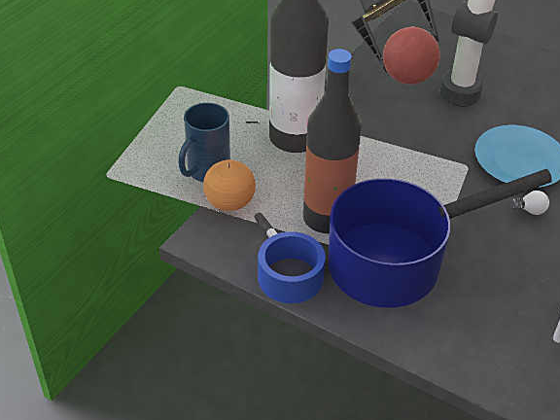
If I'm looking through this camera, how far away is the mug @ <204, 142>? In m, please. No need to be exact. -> 1.4 m.
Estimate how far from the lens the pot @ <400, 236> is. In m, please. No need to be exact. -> 1.3 m.
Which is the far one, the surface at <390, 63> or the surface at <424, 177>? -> The surface at <424, 177>.
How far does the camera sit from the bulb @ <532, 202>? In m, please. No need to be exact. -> 1.4 m.
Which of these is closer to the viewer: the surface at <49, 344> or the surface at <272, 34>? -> The surface at <272, 34>.
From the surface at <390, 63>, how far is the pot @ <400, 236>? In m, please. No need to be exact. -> 0.3 m.
